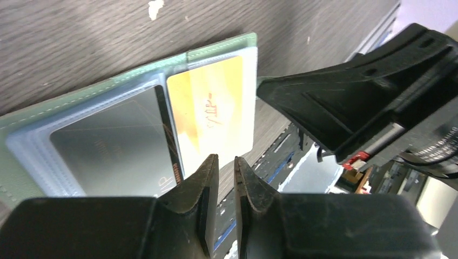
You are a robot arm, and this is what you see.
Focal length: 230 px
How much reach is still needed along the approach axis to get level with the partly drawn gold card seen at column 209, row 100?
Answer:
That'd be 3.1 cm.
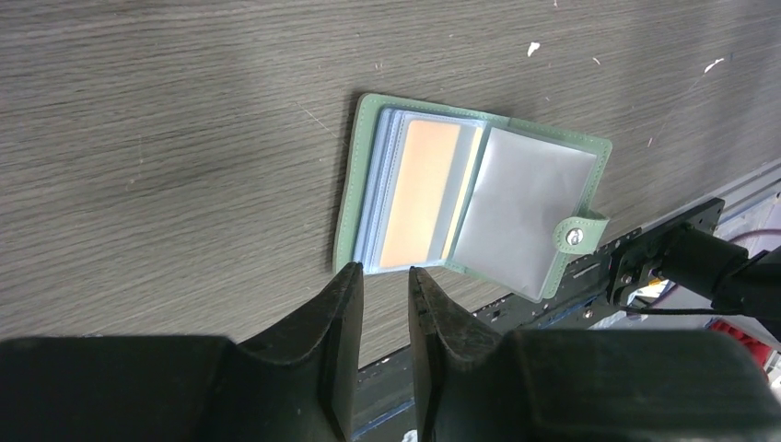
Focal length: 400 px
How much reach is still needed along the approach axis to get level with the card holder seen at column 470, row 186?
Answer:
That'd be 9.1 cm.
